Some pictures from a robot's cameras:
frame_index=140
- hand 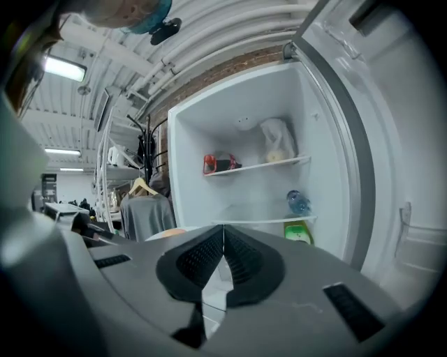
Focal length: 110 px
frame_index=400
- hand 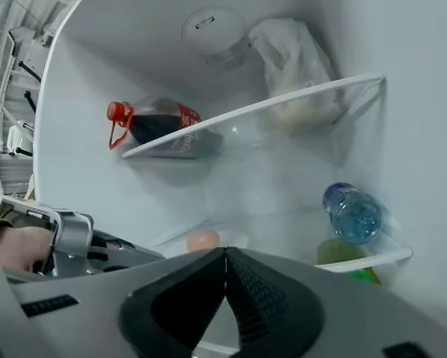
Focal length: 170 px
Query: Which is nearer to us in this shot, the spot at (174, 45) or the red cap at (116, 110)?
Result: red cap at (116, 110)
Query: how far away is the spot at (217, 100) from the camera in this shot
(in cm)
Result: 47.8
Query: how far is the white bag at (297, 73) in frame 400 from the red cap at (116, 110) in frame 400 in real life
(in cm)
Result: 29.5
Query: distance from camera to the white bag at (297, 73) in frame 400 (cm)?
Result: 23.9
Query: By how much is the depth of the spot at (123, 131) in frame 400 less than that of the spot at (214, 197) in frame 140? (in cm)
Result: 21.4
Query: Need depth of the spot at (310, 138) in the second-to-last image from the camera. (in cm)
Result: 25.7
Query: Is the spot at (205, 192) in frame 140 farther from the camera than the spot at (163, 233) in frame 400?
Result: Yep.
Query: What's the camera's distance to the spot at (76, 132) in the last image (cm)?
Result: 20.6
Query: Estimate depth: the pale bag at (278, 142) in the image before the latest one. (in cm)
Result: 40.2
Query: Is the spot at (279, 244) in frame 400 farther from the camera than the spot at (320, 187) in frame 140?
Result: Yep.
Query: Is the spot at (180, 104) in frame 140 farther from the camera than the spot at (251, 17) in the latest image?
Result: Yep.
